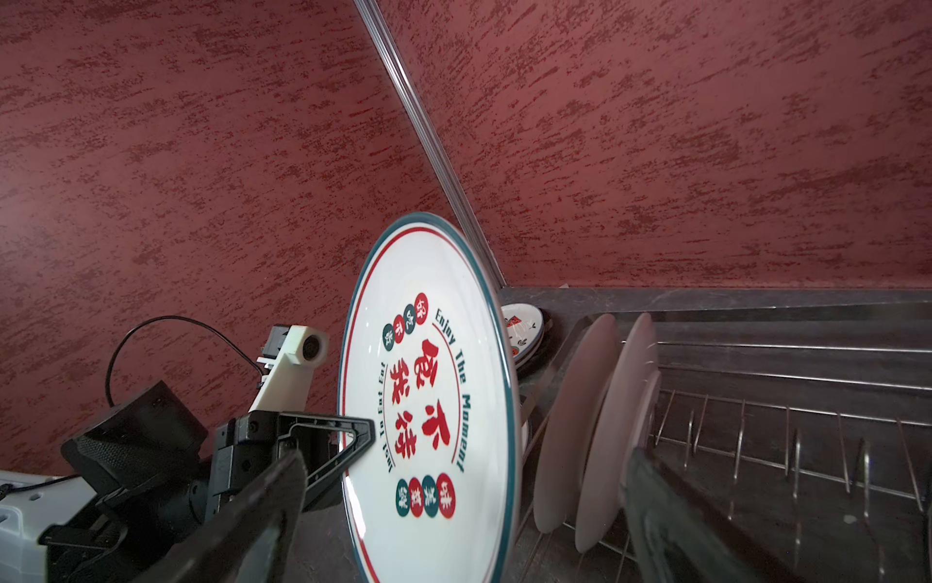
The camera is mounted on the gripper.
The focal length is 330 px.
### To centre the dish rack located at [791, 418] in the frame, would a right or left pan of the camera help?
Right

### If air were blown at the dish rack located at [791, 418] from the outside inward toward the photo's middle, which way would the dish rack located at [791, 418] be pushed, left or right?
Left

